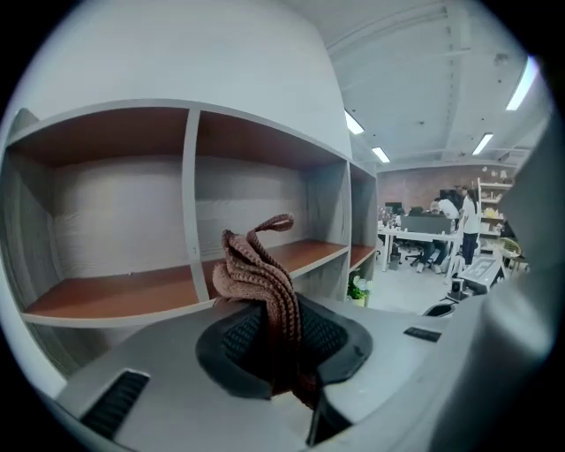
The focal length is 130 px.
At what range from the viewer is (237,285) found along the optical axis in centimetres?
8.9

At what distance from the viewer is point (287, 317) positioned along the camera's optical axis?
0.271ft

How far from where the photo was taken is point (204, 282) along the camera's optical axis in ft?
0.419

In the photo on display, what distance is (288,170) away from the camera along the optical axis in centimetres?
34.6

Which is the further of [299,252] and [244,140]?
[299,252]

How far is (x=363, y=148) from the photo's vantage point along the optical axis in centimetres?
304.4

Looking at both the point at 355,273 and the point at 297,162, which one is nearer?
the point at 297,162

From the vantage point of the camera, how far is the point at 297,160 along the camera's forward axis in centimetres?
29.2

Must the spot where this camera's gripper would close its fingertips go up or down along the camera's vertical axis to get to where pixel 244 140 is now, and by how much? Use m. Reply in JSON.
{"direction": "up", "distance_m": 0.195}

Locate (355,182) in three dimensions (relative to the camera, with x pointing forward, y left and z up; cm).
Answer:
(50.1, -30.3, 18.2)

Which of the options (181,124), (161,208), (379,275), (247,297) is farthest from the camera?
(379,275)

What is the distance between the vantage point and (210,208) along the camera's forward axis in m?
0.242

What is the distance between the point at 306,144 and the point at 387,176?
16.955ft

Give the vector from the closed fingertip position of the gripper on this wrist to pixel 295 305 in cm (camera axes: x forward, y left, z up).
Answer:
(-2.4, -0.1, -0.4)

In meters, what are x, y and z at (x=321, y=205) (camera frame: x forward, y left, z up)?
(0.353, -0.107, 0.056)

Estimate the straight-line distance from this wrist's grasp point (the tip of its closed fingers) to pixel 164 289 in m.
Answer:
0.168

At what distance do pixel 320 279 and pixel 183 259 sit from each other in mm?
357

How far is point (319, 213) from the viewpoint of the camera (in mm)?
365

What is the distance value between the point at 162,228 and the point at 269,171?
258 mm

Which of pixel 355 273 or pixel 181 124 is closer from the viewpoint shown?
pixel 181 124

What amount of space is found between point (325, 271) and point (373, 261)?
0.275m

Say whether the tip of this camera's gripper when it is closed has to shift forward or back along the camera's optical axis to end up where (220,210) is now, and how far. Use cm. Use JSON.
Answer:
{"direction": "forward", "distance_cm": 14.4}

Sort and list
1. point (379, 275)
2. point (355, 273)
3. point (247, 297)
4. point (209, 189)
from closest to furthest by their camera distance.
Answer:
1. point (247, 297)
2. point (209, 189)
3. point (355, 273)
4. point (379, 275)

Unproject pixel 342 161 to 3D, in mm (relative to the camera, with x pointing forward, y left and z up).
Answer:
(285, -144, 155)

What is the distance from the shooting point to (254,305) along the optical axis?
0.083 meters

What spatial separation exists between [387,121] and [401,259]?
9.729 feet

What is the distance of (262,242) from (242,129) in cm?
23.1
